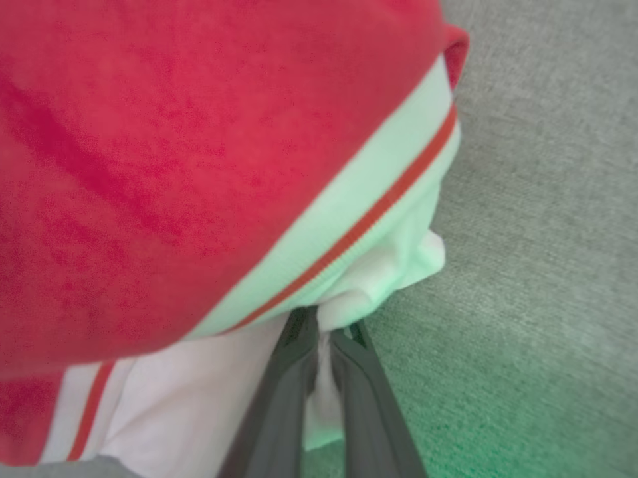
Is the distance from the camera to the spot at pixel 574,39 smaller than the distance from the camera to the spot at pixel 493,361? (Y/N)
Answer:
N.
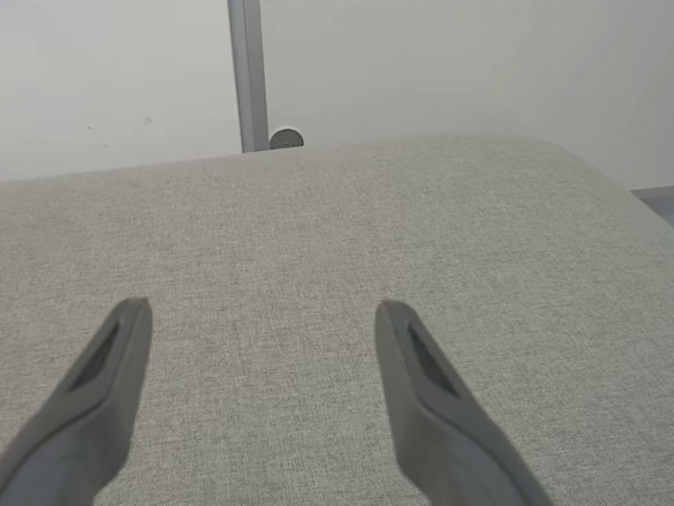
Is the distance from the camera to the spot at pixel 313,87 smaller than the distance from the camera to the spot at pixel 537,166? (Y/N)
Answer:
N.
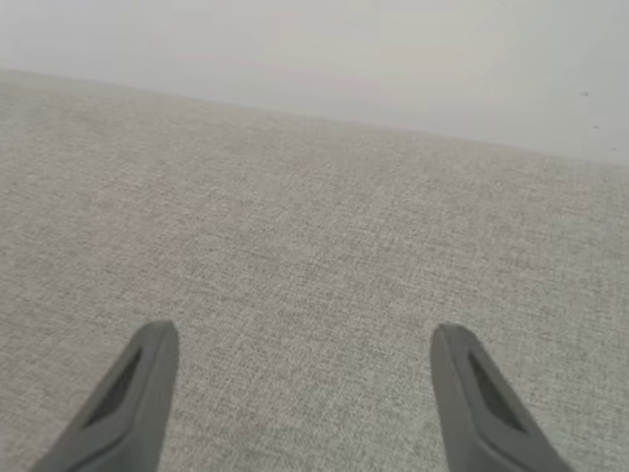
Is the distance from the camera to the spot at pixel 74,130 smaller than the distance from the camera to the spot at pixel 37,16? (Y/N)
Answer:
Y.
